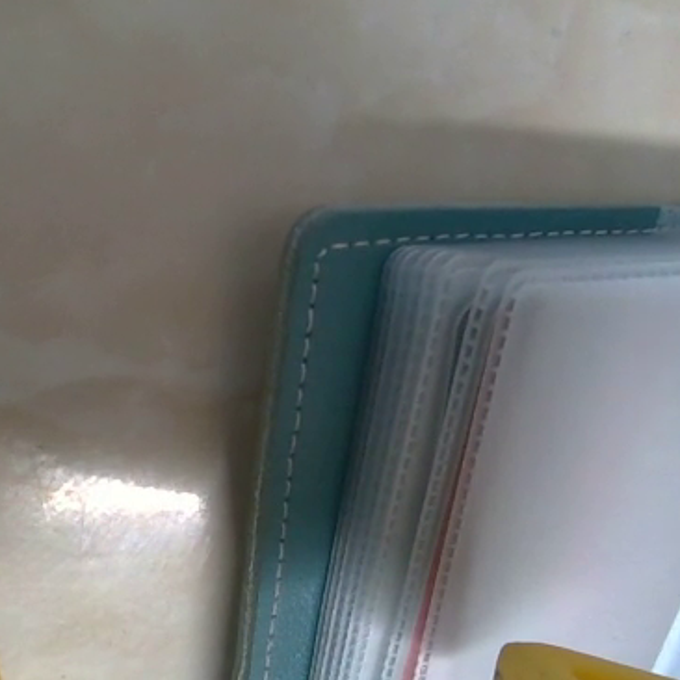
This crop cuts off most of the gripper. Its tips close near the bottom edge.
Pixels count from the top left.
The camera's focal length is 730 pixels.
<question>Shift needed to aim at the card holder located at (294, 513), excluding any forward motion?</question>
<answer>0.6 cm to the right, then 2.1 cm up</answer>
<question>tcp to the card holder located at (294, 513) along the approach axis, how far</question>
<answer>0.5 cm</answer>
